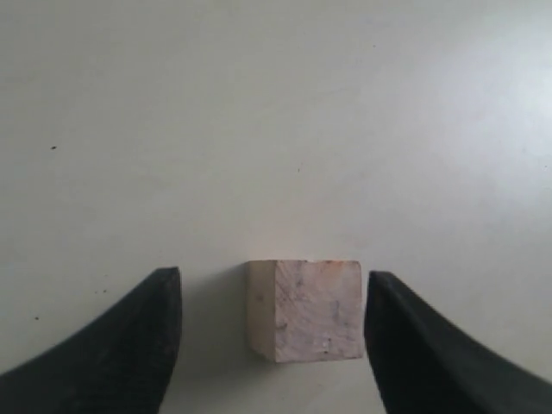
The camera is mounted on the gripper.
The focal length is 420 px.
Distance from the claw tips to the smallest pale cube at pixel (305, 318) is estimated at 5.4 centimetres.
